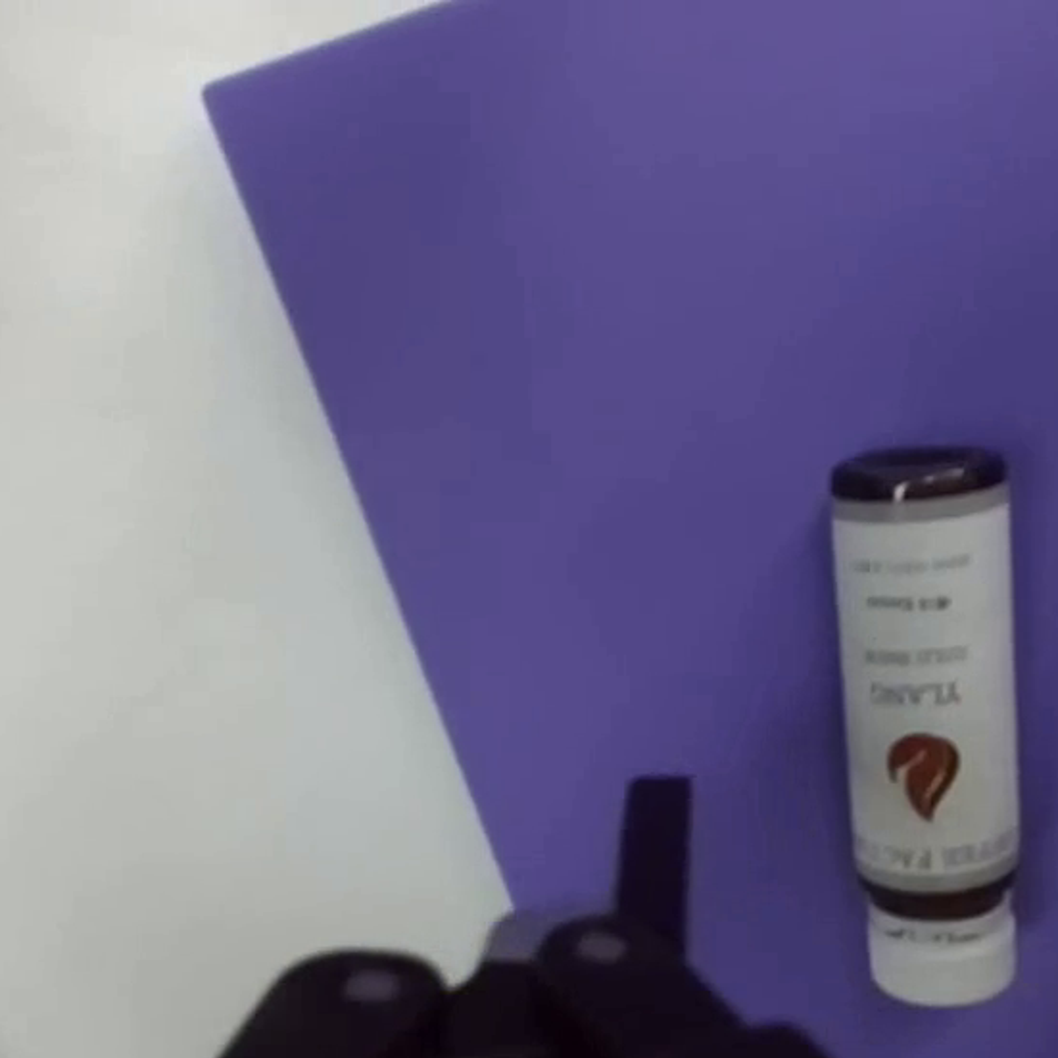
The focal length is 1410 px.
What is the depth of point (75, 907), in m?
0.229
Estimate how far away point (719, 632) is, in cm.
21.0
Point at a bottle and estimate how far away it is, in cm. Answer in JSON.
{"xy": [924, 534], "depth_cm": 19.0}
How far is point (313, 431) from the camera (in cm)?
20.3
